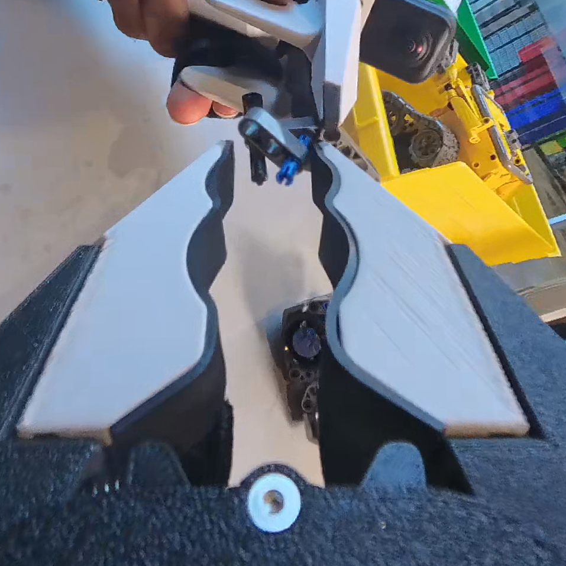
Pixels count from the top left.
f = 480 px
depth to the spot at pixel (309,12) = 166 millimeters
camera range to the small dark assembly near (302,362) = 273 millimeters
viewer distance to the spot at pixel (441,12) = 242 millimeters
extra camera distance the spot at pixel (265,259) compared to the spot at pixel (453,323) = 225 millimeters
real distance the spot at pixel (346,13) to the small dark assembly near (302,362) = 181 millimeters
